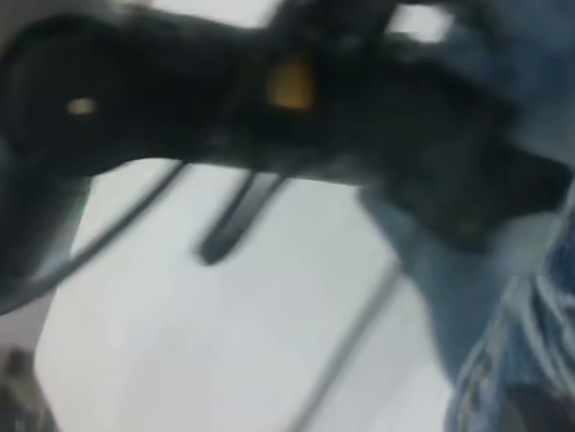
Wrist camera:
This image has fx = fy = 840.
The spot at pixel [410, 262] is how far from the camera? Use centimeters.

46.0

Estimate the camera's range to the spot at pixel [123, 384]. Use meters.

0.765

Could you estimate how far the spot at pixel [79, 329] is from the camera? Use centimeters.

88.3

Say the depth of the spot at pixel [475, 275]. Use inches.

15.9

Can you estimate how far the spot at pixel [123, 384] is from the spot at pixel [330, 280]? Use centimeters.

30.6

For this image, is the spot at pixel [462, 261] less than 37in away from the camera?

yes

